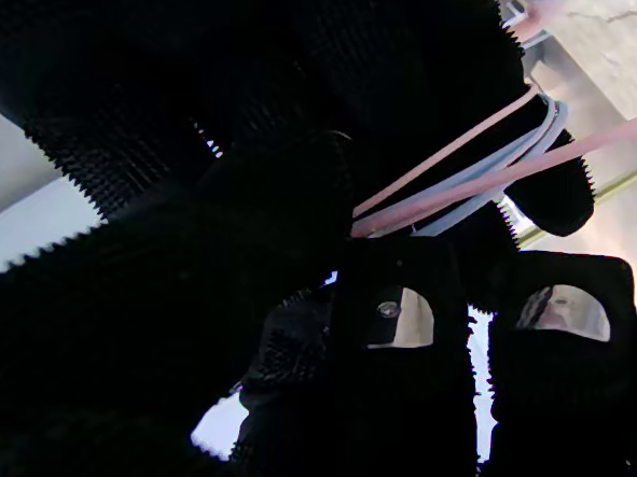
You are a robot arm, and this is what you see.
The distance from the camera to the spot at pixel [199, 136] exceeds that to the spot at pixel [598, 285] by 24 millimeters.
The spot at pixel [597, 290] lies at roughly 80 millimeters from the camera.
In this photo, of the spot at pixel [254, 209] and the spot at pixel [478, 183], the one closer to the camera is the spot at pixel [254, 209].
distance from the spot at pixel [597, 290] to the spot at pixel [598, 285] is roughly 1 millimeter
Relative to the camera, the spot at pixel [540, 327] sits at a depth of 77 millimeters.
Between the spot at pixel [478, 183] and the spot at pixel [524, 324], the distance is 36 millimeters.
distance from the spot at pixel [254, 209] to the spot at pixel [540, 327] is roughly 42 millimeters
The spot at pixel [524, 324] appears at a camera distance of 79 millimeters.
